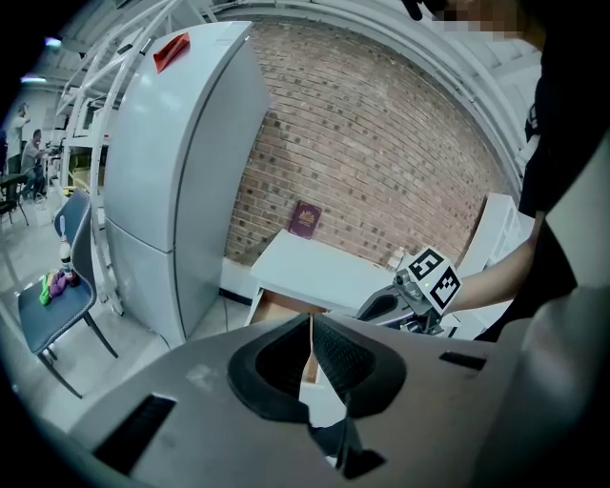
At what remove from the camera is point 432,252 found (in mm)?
198

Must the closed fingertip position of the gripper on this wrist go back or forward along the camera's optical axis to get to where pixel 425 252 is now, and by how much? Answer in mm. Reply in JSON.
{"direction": "forward", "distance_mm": 102}

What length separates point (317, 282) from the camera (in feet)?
1.74

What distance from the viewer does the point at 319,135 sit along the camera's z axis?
79.0 cm

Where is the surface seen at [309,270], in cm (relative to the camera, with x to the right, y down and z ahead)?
(0.6, 10.9, 59.7)

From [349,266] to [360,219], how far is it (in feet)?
1.21

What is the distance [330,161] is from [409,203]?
672 millimetres

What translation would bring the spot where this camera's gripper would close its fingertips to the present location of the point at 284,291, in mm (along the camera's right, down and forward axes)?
(-92, 115, 388)

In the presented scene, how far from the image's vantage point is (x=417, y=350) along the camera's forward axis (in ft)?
0.14

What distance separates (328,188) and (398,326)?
0.87m

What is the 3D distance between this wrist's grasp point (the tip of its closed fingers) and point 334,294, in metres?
0.42

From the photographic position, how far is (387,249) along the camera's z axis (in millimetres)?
1060

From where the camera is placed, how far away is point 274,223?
97.0cm

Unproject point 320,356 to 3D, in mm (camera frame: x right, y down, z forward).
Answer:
(9, 80, 87)

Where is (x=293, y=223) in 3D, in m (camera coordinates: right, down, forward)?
(-0.096, -0.134, 0.925)

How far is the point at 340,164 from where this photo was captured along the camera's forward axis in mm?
855

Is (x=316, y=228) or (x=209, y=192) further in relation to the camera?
(x=316, y=228)

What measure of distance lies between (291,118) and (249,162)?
1.290 ft

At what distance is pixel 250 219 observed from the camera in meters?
0.95

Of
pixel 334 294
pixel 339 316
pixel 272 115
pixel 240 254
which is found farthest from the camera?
pixel 240 254

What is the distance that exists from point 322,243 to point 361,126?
0.86 meters

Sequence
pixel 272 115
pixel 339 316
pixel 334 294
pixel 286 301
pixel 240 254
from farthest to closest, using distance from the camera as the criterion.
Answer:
1. pixel 240 254
2. pixel 272 115
3. pixel 286 301
4. pixel 334 294
5. pixel 339 316

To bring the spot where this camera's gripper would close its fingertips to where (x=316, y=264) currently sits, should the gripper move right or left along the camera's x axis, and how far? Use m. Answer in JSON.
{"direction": "right", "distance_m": 0.034}

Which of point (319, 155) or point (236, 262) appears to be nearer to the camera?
point (319, 155)

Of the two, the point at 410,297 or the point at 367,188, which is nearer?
the point at 410,297

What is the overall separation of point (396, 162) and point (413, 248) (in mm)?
705

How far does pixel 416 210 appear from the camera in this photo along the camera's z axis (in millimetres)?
963
